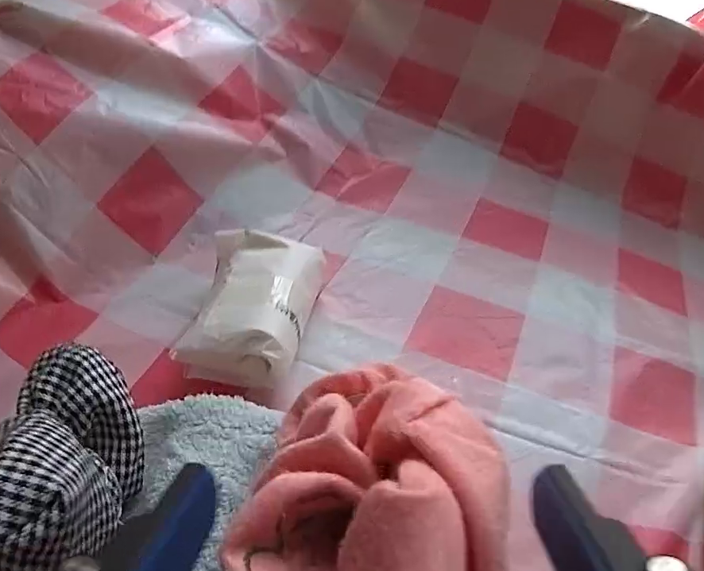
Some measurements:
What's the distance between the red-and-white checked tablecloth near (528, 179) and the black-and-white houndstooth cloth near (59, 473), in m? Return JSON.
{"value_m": 0.37}
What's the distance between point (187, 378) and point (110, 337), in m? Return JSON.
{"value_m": 0.06}
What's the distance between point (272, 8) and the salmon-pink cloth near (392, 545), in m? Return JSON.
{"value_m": 0.46}
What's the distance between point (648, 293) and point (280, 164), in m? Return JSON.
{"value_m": 0.28}
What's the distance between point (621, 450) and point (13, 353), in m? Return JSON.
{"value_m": 0.34}
